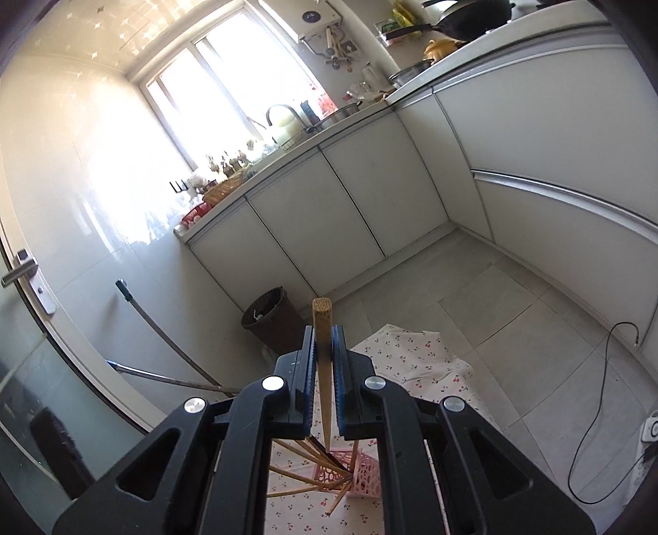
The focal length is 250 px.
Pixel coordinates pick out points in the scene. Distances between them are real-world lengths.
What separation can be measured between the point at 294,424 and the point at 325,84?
178.5 centimetres

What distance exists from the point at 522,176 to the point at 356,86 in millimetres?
1182

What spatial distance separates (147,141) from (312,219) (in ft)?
4.00

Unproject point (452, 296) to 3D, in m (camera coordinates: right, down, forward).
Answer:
(0.507, 0.098, 0.908)

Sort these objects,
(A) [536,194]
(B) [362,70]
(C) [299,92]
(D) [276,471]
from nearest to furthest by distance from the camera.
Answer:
1. (D) [276,471]
2. (A) [536,194]
3. (B) [362,70]
4. (C) [299,92]

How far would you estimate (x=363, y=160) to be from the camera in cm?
105.7

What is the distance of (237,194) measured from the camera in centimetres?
107.1

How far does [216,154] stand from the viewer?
1.54m

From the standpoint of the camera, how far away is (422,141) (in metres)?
0.94

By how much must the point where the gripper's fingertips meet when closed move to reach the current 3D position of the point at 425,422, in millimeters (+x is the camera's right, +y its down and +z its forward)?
(28, 7, -69)

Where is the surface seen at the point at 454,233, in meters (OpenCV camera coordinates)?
(0.700, -0.210, 1.233)

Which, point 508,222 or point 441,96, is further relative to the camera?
point 508,222

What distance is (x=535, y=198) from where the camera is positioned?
47.6 cm

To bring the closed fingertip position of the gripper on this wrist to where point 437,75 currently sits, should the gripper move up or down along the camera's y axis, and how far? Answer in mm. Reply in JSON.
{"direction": "up", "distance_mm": 589}

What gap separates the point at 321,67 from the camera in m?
1.26

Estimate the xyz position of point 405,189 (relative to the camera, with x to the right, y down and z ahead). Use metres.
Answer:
(0.384, -0.393, 1.121)

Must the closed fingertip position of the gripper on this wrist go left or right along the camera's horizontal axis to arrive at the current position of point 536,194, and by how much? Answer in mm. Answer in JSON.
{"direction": "right", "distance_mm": 553}

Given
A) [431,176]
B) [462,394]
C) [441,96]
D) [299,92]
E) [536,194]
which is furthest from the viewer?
[299,92]

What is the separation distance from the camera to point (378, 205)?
1.15m

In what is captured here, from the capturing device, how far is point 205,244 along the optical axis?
3.825 ft

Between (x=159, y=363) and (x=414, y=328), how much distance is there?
3.027 ft

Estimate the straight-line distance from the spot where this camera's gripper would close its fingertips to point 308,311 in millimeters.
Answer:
1249

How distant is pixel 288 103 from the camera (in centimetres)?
128.0

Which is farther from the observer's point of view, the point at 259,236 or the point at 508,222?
the point at 259,236

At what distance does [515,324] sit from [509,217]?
0.35m

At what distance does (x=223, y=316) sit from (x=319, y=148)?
0.90 m

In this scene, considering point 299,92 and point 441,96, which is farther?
point 299,92
